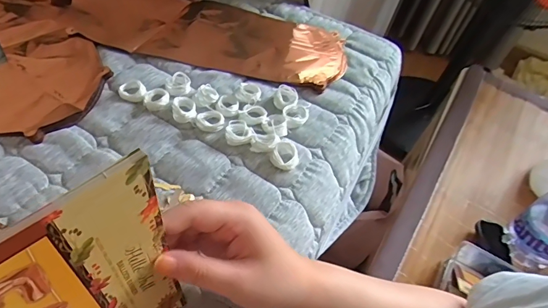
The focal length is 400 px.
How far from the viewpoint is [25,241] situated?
156 mm

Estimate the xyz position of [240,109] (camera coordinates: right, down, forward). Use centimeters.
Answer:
(-4.0, -5.0, 46.1)

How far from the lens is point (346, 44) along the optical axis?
572 mm

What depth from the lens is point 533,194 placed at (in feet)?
3.15

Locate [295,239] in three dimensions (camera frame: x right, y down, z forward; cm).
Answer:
(2.0, 8.6, 39.9)

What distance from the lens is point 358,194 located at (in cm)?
72.1

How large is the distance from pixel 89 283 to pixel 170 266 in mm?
55

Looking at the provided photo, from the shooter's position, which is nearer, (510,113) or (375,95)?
(375,95)

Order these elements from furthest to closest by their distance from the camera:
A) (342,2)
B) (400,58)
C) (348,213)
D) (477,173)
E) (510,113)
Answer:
(510,113) → (477,173) → (342,2) → (348,213) → (400,58)

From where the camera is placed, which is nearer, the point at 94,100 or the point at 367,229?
the point at 94,100

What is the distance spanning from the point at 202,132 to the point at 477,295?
313 millimetres

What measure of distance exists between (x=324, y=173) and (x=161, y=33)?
0.30 m

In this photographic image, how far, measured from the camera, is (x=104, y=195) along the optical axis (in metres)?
0.18

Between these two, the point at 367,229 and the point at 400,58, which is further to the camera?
the point at 367,229

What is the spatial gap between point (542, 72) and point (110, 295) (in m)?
2.04

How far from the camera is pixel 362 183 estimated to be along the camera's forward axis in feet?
2.37

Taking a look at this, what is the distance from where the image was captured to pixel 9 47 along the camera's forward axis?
1.552 feet

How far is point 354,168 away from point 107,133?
0.954ft

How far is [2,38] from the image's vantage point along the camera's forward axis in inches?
18.76

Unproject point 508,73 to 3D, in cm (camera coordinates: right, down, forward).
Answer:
(97.5, -33.3, 185.7)

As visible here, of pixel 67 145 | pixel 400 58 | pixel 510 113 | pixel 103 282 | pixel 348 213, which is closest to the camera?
pixel 103 282

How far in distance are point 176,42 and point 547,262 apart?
0.78 m

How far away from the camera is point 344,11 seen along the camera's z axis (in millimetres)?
894
